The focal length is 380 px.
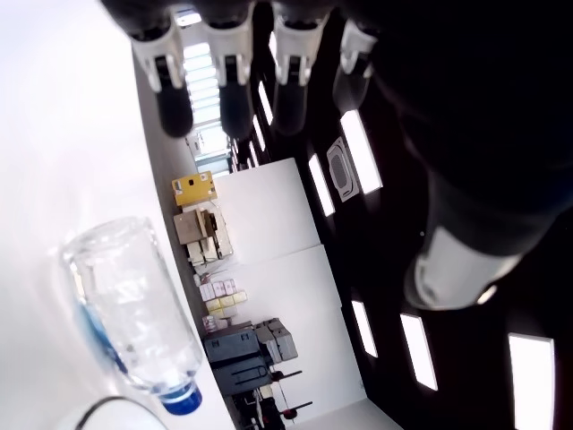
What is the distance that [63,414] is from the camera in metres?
0.13

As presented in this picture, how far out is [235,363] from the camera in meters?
3.60

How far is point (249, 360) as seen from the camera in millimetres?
3628

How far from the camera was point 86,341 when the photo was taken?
0.604ft

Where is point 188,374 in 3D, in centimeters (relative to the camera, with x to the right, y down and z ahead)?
(-6.2, 10.1, 21.9)

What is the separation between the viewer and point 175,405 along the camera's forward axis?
8.90 inches

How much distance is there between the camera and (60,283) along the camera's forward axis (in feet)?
0.57

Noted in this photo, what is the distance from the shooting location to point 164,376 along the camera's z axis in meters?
0.21

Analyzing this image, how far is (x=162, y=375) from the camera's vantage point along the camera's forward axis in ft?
0.68

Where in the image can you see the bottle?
[135, 309]
